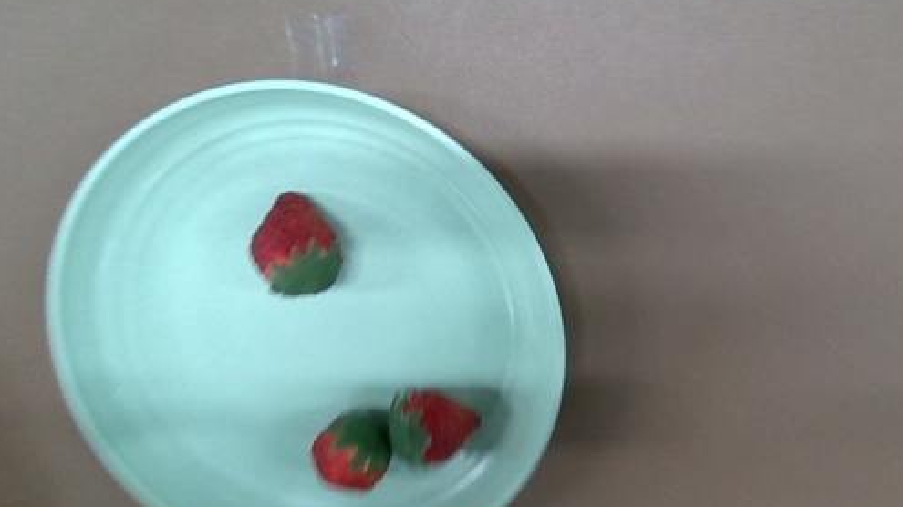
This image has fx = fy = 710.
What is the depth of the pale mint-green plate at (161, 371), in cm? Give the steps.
Real size: about 19.8 cm
Opposite edges: (55, 244), (559, 412)
Size in the image = sqrt((559 - 55)^2 + (412 - 244)^2) = 531 px
Depth = focal length * real size / size in the image = 710 * 19.8 / 531 = 26.5 cm
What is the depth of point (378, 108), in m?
0.238
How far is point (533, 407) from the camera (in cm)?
27.5
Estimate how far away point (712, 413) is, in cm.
29.0
